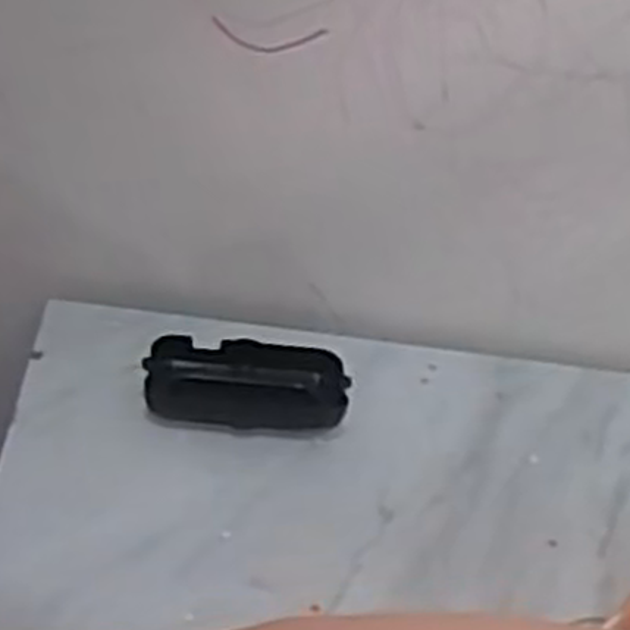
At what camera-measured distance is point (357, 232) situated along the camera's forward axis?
26.96 inches

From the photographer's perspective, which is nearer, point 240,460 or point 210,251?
point 240,460

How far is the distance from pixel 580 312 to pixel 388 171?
0.490ft

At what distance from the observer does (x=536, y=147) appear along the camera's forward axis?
0.644m

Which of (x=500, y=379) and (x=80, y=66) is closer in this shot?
(x=80, y=66)

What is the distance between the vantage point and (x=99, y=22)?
2.026ft

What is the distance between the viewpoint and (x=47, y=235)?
693mm

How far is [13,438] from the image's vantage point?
609 mm

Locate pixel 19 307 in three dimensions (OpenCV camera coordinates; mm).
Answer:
(-188, -5, 726)

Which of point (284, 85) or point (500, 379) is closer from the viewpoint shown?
point (284, 85)

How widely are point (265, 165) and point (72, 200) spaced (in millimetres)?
117

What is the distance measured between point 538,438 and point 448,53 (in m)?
0.220

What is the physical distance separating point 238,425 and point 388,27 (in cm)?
22.5

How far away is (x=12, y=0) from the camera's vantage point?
611 mm

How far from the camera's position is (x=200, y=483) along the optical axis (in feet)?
1.985

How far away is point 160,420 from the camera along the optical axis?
2.076 ft

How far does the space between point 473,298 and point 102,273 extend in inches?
8.94

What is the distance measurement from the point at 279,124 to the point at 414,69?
80mm

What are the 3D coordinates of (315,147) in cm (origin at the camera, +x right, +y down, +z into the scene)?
(-0.1, -9.3, 65.2)

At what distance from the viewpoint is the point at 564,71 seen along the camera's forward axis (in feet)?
2.022

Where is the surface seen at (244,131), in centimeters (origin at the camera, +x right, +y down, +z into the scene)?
(-4.0, -10.2, 65.0)
